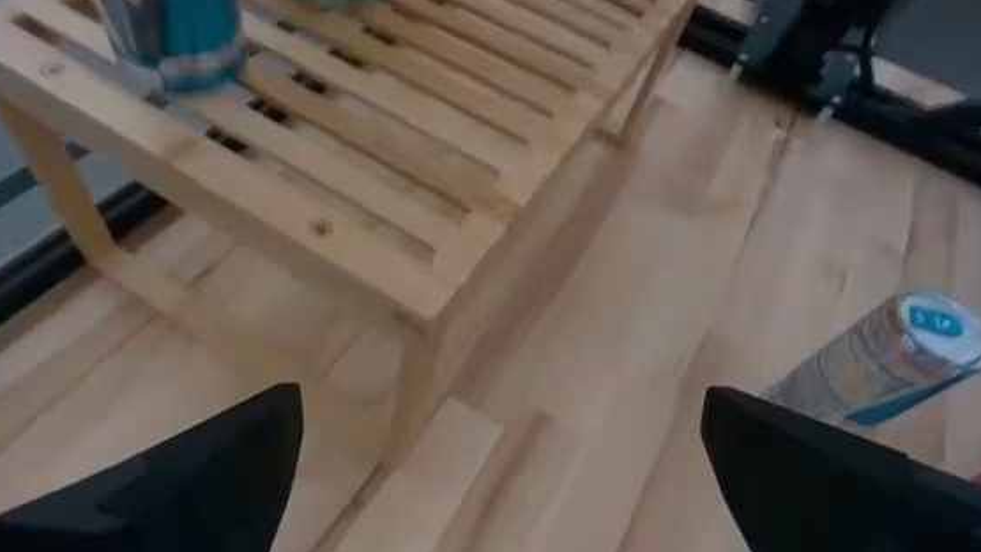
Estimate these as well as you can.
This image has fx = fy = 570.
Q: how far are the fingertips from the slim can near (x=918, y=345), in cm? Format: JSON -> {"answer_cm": 27.7}
